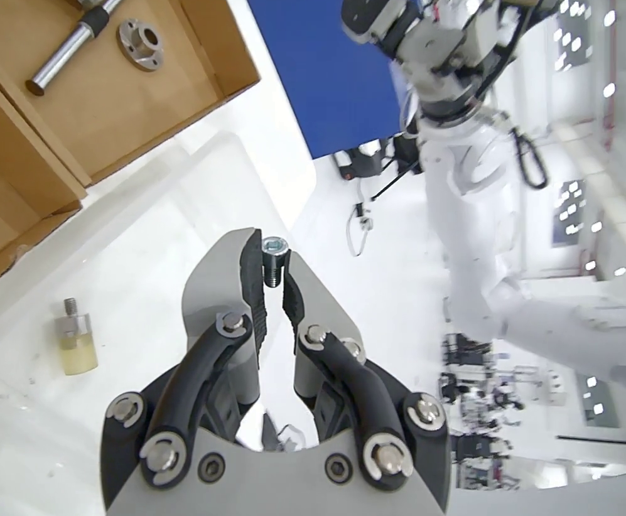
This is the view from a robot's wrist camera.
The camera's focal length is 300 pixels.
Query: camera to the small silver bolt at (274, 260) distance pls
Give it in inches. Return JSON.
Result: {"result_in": 5.1}
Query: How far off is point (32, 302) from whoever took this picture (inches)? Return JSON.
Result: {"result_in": 8.0}
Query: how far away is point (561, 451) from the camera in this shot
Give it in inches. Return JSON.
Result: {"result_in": 190.0}
